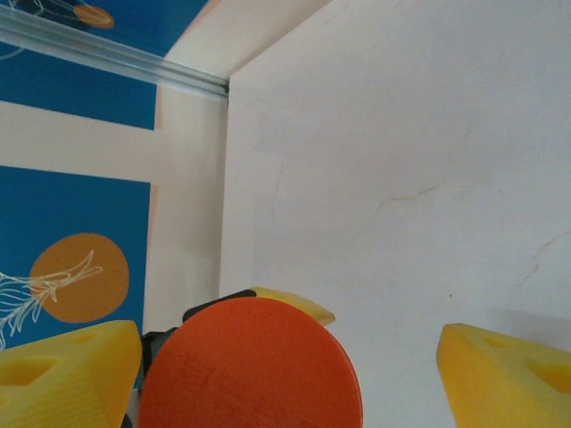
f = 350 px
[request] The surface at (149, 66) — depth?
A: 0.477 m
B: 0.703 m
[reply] B
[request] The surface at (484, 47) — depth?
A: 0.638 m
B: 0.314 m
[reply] B
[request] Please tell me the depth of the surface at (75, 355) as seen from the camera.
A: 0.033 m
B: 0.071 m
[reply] B
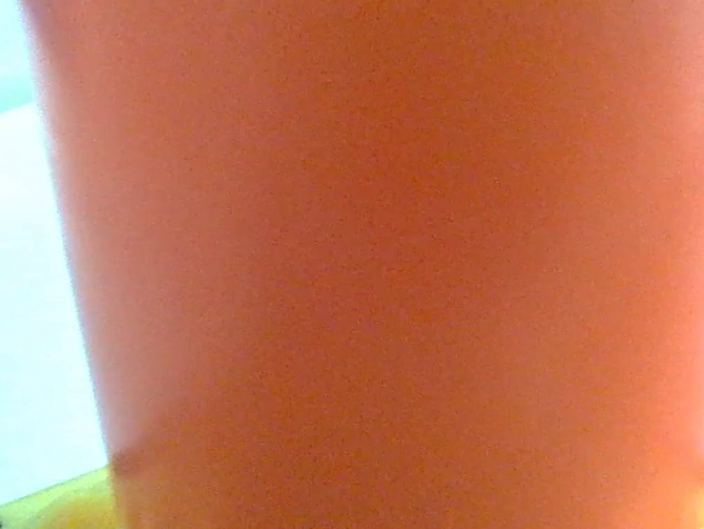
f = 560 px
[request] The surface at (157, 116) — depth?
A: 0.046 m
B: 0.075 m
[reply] A
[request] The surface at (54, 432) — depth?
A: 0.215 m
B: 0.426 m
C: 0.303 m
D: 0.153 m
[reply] C
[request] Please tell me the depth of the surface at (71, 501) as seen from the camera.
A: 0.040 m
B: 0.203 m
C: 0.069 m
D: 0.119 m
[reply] C
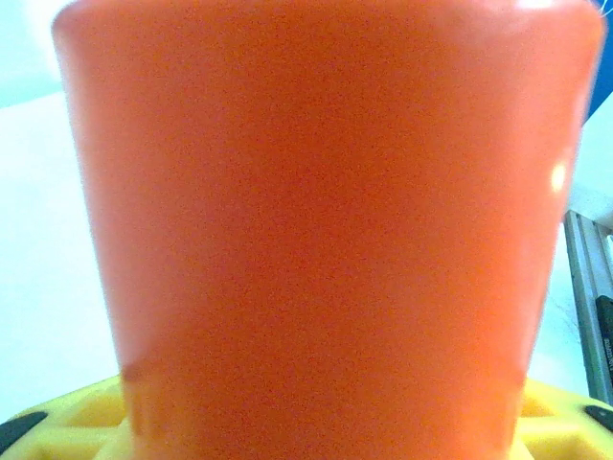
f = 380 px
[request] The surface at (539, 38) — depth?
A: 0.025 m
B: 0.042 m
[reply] B
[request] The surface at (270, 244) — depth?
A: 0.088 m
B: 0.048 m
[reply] B
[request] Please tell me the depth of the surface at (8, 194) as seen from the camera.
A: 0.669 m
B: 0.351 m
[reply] B
